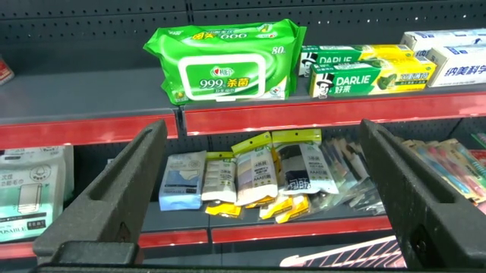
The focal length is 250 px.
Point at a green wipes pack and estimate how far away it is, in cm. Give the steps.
Location: (228, 63)
Endpoints: (162, 67), (298, 58)
Apparent size = √((298 − 162)² + (67 − 58)²) = 136 px
True size ≈ 18.2 cm
Distance = focal length × true size ÷ apparent size = 250 × 18.2 ÷ 136 = 33.5 cm
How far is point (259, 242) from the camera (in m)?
0.81
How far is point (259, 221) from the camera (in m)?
0.71
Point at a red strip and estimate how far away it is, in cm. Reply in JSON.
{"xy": [110, 130], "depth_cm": 38.4}
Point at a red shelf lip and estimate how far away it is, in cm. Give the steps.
Location: (331, 113)
Endpoints: (334, 101), (336, 125)
Apparent size = √((336 − 334)² + (125 − 101)²) = 24 px
True size ≈ 4.0 cm
Distance = focal length × true size ÷ apparent size = 250 × 4.0 ÷ 24 = 41.7 cm
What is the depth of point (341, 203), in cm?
75.8
